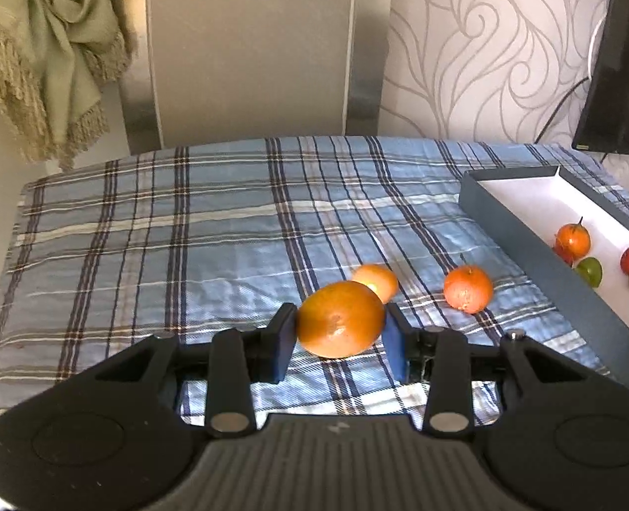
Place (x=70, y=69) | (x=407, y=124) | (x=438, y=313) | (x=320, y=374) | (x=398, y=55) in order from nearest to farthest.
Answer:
1. (x=320, y=374)
2. (x=438, y=313)
3. (x=70, y=69)
4. (x=398, y=55)
5. (x=407, y=124)

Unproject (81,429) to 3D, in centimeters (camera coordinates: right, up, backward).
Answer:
(-4.5, -3.4, -5.5)

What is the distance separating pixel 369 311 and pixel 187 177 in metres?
0.311

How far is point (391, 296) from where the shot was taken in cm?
26.7

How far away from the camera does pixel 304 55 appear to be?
0.469 metres

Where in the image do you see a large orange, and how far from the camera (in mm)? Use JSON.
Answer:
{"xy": [341, 319], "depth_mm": 135}

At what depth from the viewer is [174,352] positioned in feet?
0.295

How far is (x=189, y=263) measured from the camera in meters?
0.308

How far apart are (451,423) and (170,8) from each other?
533mm

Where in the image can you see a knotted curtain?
(43, 38)

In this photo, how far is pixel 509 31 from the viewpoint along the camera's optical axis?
0.517 m

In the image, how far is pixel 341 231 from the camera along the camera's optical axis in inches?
13.74

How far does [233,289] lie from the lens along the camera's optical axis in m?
0.288

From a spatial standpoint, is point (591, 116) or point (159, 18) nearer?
point (159, 18)

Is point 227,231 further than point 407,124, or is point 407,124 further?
point 407,124

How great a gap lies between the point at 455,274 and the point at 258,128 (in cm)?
38.0

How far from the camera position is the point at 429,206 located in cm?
38.6

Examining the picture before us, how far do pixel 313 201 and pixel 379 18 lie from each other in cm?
29.4

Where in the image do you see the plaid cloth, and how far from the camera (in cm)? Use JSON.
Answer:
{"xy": [143, 261], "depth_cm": 30.4}

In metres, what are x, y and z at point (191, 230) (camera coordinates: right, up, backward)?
(-0.118, 0.022, -0.342)
